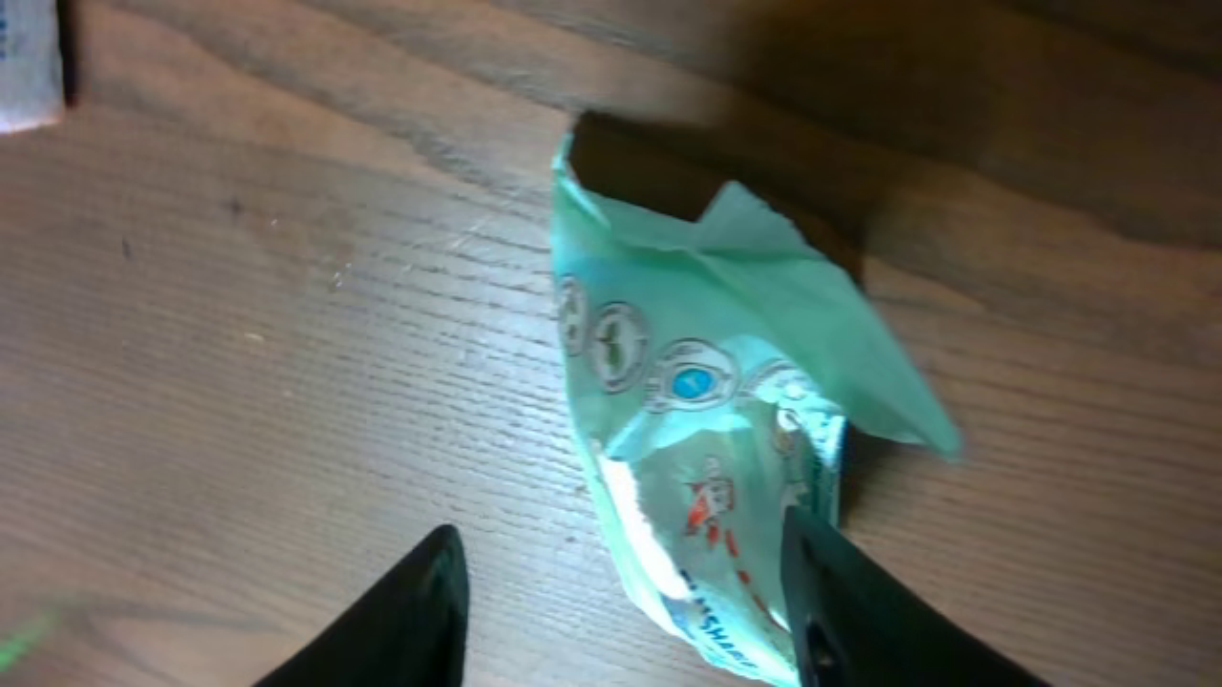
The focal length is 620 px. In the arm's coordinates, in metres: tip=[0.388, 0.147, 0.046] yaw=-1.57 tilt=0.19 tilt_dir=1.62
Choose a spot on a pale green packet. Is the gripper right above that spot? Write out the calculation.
Pale green packet: at (732, 350)
Going straight down, the gripper lands at: (620, 508)
Offset right in the image: about 0.016 m
Offset up in the image: about 0.027 m
Image right, in the arm's axes = (cos(yaw), sin(yaw)) = (cos(-1.57), sin(-1.57)) = (0.001, -1.000)
Image up, in the arm's axes = (-sin(yaw), cos(yaw)) = (1.000, 0.001)
Move = offset right * image right + offset up * image up = 0.016 * (0.001, -1.000) + 0.027 * (1.000, 0.001) = (0.027, -0.016) m
New position = tip + move = (0.388, 0.147) + (0.027, -0.016) = (0.415, 0.131) m
Length of the move = sqrt(0.027^2 + (-0.016)^2) = 0.031 m
Lined up (within 0.02 m)? 0.031 >= 0.02, so no
